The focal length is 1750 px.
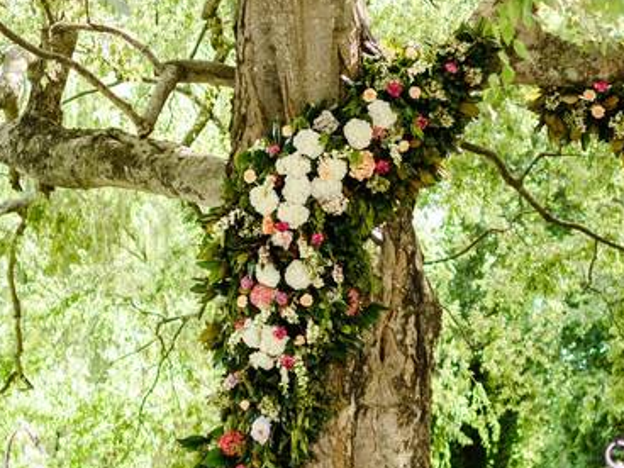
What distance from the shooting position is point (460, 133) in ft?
30.6

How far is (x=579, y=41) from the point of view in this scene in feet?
21.8

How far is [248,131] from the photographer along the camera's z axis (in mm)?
9590

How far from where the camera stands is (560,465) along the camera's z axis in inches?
938

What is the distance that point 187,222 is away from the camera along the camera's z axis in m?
16.1

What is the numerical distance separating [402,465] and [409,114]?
76.9 inches

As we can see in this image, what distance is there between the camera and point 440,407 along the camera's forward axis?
1893cm

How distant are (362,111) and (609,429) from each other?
47.6 ft

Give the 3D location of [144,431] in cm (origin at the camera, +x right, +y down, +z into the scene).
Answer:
(-175, 207, 1832)

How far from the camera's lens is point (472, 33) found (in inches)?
367

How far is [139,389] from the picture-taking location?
18196 millimetres

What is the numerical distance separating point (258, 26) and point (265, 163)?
88 cm

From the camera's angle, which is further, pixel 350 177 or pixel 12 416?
pixel 12 416

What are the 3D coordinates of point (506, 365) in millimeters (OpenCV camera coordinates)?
(1815, 1229, 16417)

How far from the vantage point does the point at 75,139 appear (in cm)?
1068

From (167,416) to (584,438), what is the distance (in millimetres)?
7521

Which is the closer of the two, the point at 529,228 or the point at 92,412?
the point at 529,228

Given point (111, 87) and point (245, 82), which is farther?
point (111, 87)

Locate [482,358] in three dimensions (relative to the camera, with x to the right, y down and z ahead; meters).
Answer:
(1.63, 1.19, 16.79)

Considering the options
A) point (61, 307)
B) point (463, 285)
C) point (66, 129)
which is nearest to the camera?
point (66, 129)

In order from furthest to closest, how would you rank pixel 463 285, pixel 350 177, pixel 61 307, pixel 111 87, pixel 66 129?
pixel 463 285 → pixel 61 307 → pixel 111 87 → pixel 66 129 → pixel 350 177

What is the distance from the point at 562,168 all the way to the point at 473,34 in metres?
4.46

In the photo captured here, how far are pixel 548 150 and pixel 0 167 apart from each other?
4980 millimetres
